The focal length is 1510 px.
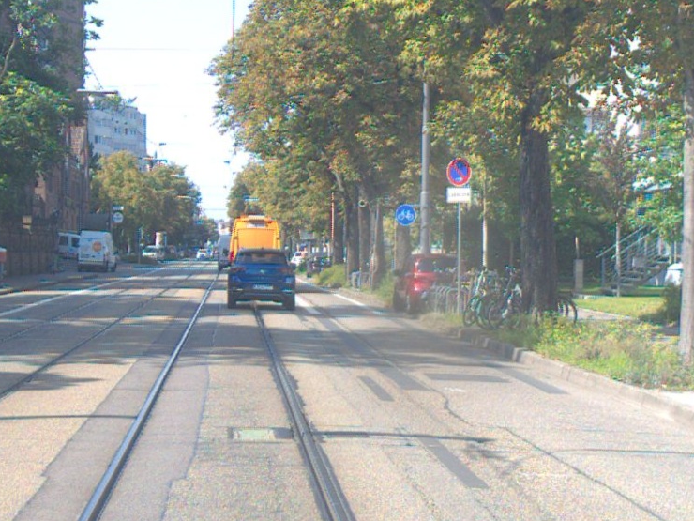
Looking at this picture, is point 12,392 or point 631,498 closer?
point 631,498

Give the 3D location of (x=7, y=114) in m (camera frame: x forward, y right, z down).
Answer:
(67.18, -15.20, -6.21)

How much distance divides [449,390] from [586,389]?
8.25 ft

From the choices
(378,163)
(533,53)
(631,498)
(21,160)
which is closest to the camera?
(631,498)

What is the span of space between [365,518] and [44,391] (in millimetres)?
8009

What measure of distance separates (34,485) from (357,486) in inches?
84.3

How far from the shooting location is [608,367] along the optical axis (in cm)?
1986

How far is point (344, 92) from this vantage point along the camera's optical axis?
4815 centimetres

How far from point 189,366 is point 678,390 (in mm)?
6521

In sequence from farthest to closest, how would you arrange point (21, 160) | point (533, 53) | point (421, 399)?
1. point (21, 160)
2. point (533, 53)
3. point (421, 399)

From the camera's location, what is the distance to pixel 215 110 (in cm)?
7895

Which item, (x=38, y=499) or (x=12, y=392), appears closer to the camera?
(x=38, y=499)

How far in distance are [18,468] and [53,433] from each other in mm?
1969

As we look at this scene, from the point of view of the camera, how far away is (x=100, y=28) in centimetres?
6932

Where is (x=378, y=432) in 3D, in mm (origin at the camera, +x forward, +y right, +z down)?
(13227, 268, 1423)

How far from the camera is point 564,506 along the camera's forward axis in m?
9.62

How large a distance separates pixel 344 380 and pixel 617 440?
562cm

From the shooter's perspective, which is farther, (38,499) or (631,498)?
(631,498)

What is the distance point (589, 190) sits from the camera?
191 feet

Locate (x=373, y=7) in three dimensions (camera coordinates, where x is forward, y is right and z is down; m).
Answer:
(27.73, 0.49, -4.42)

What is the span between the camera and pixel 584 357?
21858 mm

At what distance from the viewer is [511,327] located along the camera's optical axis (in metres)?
28.1

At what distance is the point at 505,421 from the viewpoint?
1454 centimetres
